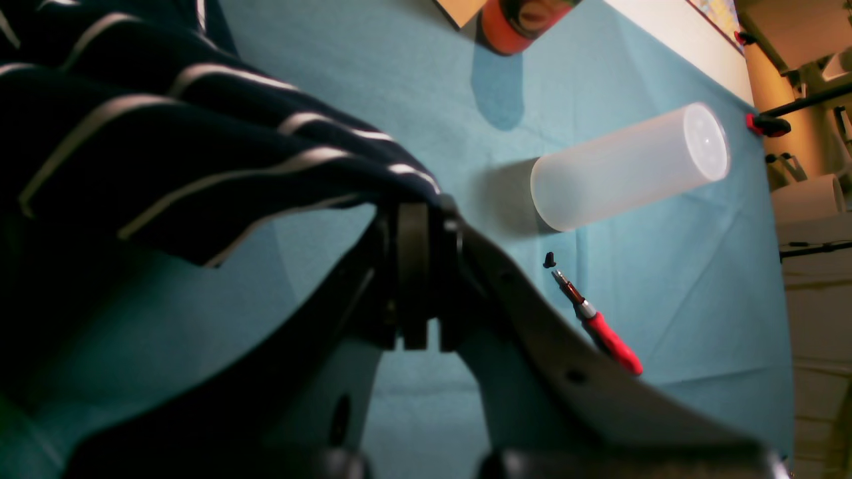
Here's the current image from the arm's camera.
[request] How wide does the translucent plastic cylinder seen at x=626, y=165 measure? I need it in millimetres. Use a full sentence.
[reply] The translucent plastic cylinder seen at x=626, y=165 measures 64 millimetres across.
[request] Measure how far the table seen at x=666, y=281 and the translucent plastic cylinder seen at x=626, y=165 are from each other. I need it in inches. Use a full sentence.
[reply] The vector from the table seen at x=666, y=281 to the translucent plastic cylinder seen at x=626, y=165 has a length of 10.5 inches.
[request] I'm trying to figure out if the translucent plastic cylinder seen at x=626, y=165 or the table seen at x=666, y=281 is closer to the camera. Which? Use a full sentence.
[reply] Between the table seen at x=666, y=281 and the translucent plastic cylinder seen at x=626, y=165, the nearer to the camera turns out to be the translucent plastic cylinder.
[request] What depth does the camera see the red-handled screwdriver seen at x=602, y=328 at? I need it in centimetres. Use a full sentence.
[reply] The red-handled screwdriver seen at x=602, y=328 lies at roughly 37.0 centimetres from the camera.
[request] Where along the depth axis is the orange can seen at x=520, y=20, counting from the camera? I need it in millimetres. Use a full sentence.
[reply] The camera sees the orange can seen at x=520, y=20 at a depth of 327 millimetres.
